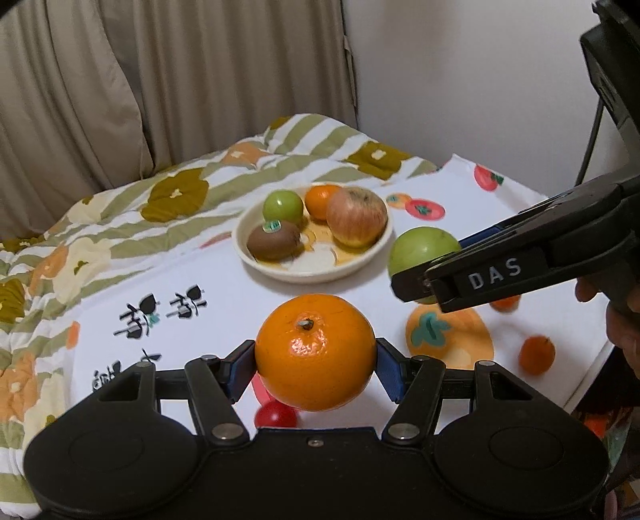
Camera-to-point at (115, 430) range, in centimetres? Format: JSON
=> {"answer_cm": 5.2}
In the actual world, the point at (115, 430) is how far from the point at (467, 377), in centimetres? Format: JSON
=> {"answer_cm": 10.7}
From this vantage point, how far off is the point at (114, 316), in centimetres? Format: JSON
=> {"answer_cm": 32.6}
